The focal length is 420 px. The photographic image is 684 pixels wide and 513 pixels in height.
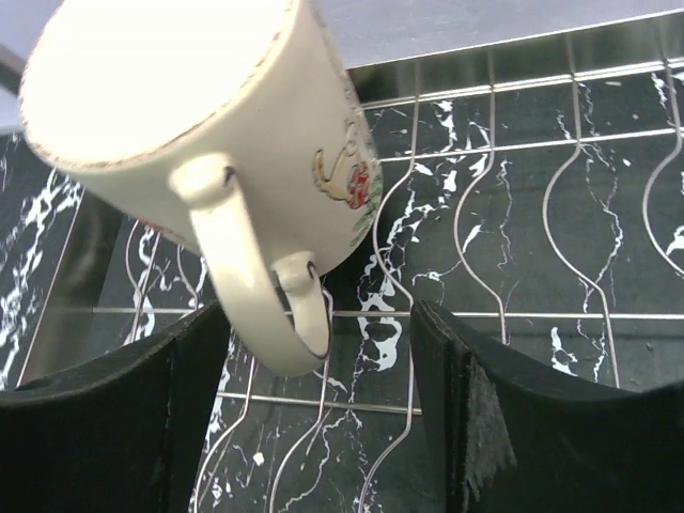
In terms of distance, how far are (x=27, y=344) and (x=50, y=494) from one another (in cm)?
33.0

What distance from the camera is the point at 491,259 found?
0.23 m

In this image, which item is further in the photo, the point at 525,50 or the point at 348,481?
the point at 525,50

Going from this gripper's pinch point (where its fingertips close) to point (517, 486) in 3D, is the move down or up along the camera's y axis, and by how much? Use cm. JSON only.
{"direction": "down", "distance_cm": 2.1}

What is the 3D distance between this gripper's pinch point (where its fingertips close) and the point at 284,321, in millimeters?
31

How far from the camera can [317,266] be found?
17.5 cm

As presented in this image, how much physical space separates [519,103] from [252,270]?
222 millimetres

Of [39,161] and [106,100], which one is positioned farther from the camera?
[39,161]

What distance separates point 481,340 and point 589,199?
16.5 centimetres

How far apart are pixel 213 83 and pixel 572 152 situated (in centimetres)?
20.8

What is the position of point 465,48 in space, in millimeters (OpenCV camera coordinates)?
(78, -134, 264)

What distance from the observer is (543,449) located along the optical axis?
0.191 feet

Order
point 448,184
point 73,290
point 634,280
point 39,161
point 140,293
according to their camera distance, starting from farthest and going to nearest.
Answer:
1. point 39,161
2. point 73,290
3. point 140,293
4. point 448,184
5. point 634,280

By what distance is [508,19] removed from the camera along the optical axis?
25.8cm

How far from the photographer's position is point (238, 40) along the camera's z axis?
0.11 meters

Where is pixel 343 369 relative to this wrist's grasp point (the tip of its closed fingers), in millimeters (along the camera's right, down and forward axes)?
(9, 44, 85)

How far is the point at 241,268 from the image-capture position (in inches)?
4.44

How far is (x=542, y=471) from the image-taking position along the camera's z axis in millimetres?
61

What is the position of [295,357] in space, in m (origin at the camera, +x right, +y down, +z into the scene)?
(-0.014, 0.030, 0.128)

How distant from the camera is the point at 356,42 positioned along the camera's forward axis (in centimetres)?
29.1

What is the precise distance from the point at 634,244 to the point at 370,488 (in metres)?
0.18

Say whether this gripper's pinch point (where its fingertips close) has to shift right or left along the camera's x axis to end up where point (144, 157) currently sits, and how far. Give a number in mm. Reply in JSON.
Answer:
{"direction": "left", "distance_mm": 44}

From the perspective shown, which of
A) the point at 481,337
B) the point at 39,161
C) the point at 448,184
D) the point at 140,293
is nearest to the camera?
the point at 481,337

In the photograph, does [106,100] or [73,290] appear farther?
[73,290]

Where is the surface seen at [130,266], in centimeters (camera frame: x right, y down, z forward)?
(-15.8, 0.5, 31.1)

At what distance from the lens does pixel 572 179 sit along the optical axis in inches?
9.12
